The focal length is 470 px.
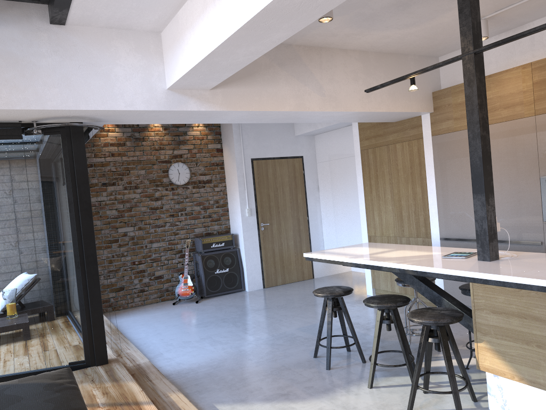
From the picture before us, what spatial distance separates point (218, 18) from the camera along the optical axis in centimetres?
282

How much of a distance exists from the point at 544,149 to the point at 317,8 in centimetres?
289

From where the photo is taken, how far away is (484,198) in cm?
321

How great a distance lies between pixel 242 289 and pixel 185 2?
513 centimetres

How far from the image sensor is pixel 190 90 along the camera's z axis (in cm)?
389

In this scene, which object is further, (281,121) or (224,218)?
(224,218)

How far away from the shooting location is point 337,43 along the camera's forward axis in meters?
4.47

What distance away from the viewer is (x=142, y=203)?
7.25 meters

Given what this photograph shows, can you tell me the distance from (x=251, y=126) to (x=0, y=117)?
4562 mm

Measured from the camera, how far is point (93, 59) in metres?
3.52

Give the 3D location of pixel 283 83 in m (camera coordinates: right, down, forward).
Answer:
(0.10, -1.18, 4.33)

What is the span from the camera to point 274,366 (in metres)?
4.15

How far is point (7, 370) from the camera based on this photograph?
153 inches

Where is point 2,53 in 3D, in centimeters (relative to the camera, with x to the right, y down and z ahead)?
(-185, -109, 324)

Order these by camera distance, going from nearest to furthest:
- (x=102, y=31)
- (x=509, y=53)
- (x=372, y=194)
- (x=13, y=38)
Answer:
(x=13, y=38) < (x=102, y=31) < (x=509, y=53) < (x=372, y=194)

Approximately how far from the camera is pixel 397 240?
596cm

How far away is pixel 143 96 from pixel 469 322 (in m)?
2.98

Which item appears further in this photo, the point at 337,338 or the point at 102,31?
the point at 337,338

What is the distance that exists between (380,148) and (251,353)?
3087 mm

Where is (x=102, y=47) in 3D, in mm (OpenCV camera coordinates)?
(-1286, -1236, 3558)

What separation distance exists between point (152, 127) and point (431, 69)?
16.1 feet

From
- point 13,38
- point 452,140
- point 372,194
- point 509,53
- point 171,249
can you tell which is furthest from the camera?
point 171,249
